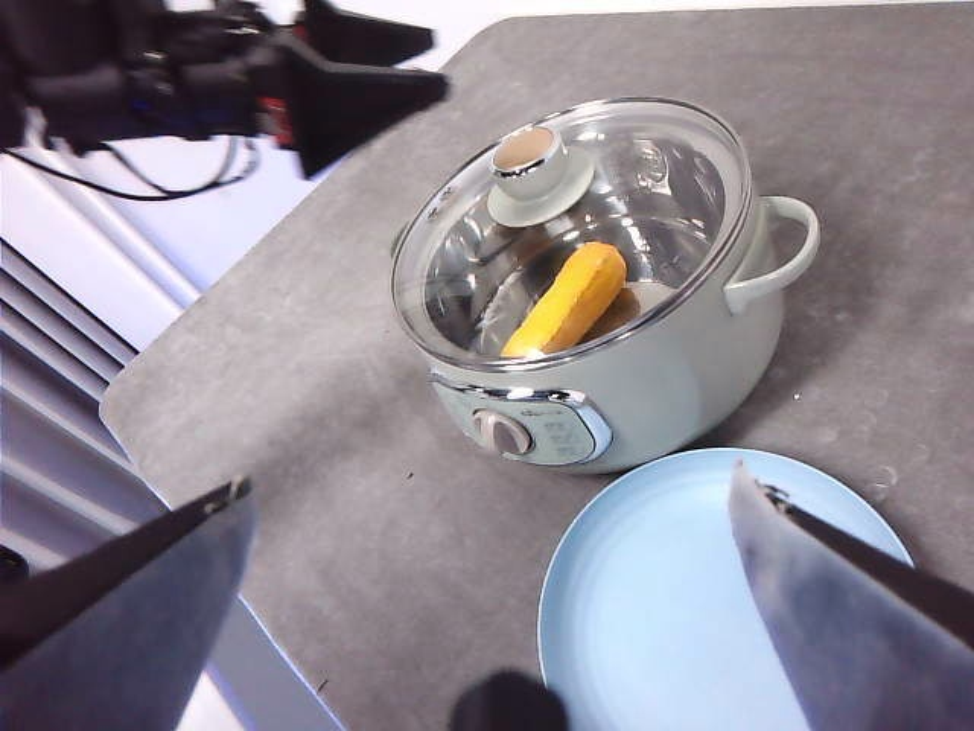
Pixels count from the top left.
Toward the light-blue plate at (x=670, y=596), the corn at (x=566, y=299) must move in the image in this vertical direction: down.
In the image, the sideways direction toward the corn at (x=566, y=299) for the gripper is right.
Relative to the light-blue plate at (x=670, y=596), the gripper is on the left.
